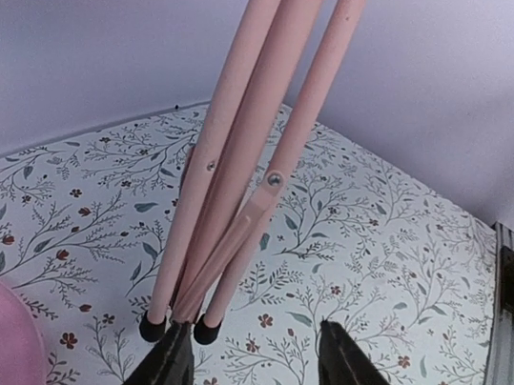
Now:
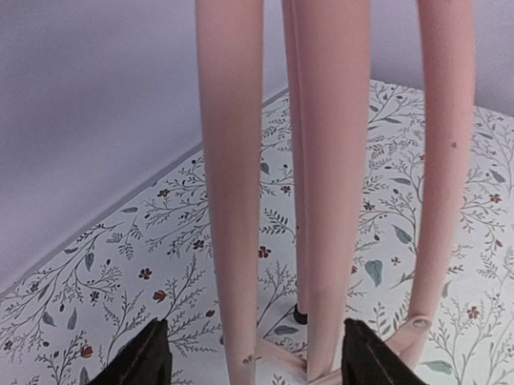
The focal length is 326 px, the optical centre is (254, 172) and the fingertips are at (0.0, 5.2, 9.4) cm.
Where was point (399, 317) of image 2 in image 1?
[275, 276]
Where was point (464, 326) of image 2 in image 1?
[327, 297]
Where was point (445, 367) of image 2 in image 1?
[307, 321]
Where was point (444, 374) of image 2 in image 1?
[305, 325]
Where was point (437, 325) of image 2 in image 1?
[304, 290]
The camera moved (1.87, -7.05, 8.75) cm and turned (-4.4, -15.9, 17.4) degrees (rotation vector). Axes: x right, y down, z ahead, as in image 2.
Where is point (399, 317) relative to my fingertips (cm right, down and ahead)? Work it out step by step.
Same point in image 1: (275, 276)
Lens distortion: too large to triangulate
Estimated depth ≈ 26.7 cm
Right of the camera ≈ 13.7 cm
Down from the camera ≈ 13.8 cm
From the fingertips = (right, down, depth) - fingertips = (13.7, 13.8, 26.7) - (0.0, 5.2, 9.4) = (13.7, 8.6, 17.3) cm
Between the fingers? no
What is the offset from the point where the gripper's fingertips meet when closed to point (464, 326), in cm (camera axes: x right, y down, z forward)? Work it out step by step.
Same point in image 1: (327, 297)
Lens distortion: too large to triangulate
Estimated depth ≈ 24.0 cm
Right of the camera ≈ 19.8 cm
Down from the camera ≈ 14.6 cm
From the fingertips = (right, down, depth) - fingertips = (19.8, 14.6, 24.0) - (0.0, 5.2, 9.4) = (19.8, 9.4, 14.6) cm
Between the fingers? no
